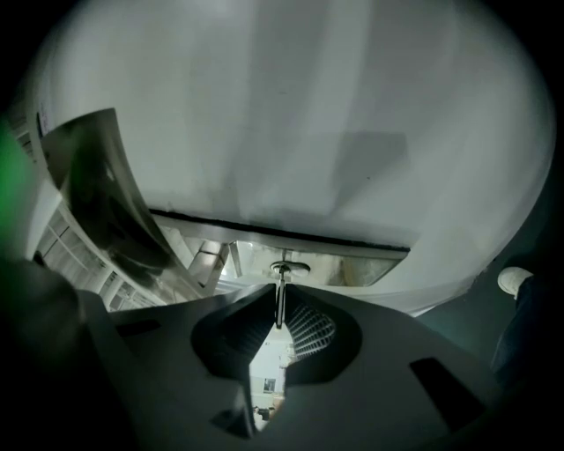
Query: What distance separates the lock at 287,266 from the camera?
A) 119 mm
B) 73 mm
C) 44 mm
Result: A
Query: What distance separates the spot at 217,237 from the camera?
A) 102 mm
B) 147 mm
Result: A
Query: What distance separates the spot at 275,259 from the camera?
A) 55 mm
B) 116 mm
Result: B
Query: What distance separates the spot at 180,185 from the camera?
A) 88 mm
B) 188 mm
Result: A
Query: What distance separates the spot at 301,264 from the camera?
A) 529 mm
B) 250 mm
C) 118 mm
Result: C
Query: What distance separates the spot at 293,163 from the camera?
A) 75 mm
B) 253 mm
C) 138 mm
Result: A
